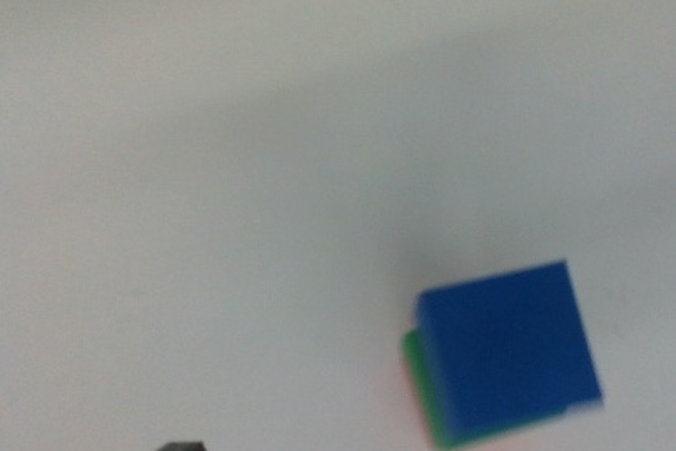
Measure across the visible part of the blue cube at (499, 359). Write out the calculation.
Physical size ≈ 5.1 cm
Opposite edges: (478, 280), (517, 425)
Size in pixels = √((517 - 478)² + (425 - 280)²) = 150 px
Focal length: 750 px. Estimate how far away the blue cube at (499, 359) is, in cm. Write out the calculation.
Depth = focal length · physical size / size in pixels = 750 · 5.1 / 150 = 25.5 cm
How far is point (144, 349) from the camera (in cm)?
38.9
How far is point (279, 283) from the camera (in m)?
0.400
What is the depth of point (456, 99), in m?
0.423
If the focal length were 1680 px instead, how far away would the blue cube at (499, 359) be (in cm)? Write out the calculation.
Depth = focal length · physical size / size in pixels = 1680 · 5.1 / 150 = 57.1 cm
